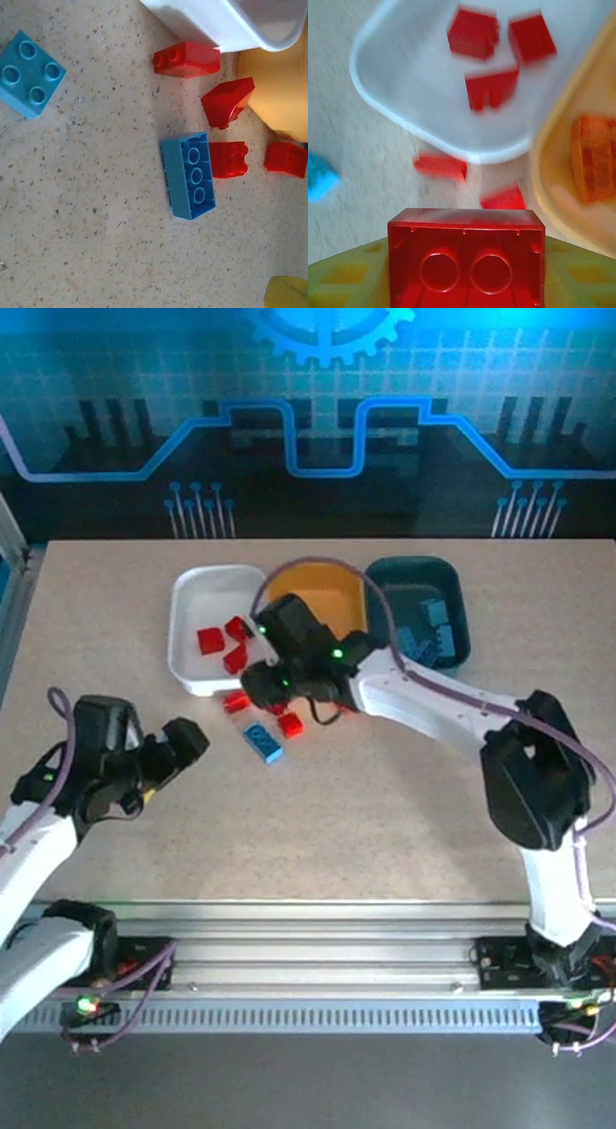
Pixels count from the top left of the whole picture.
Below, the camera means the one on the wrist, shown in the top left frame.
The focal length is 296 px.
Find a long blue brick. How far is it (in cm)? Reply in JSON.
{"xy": [188, 175], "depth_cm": 22.6}
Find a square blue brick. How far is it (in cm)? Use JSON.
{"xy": [24, 74], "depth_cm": 15.1}
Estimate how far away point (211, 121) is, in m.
0.262
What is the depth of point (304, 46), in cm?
21.3
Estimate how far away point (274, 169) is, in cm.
31.2
